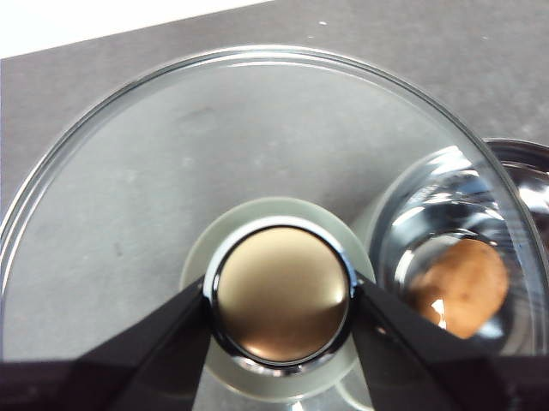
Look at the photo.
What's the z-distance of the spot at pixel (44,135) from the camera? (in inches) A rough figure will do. 19 inches
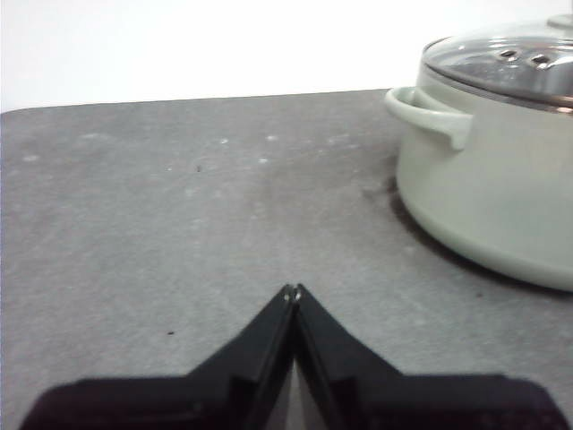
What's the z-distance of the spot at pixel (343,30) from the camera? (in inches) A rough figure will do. 28 inches
